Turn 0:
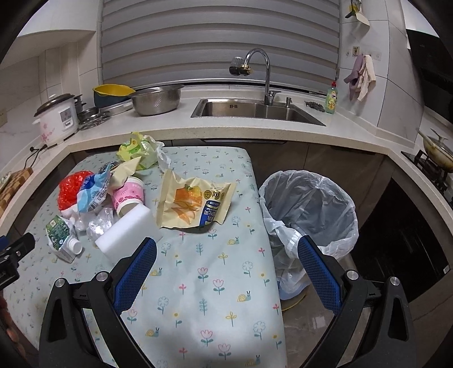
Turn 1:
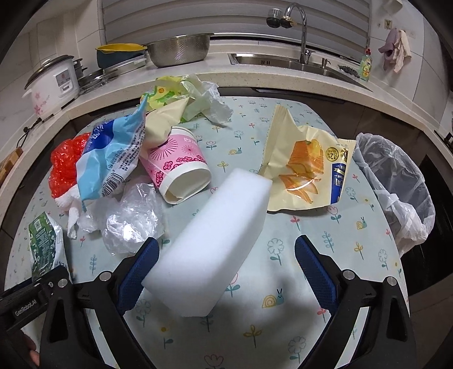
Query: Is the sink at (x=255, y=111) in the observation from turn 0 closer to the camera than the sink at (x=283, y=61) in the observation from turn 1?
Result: No.
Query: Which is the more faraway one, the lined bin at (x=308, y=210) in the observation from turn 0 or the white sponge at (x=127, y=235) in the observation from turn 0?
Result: The lined bin.
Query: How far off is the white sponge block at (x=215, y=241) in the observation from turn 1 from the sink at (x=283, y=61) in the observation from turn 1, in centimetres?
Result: 96.3 centimeters.
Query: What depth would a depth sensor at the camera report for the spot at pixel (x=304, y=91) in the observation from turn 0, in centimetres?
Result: 100.4 centimeters.
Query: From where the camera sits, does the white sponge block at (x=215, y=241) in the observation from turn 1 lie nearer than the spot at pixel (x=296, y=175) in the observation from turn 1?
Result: Yes.
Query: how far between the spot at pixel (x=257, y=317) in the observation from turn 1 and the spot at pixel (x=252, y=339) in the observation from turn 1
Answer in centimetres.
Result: 2.1 centimeters.
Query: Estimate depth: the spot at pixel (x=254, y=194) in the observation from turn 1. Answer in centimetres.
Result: 10.9 centimeters.
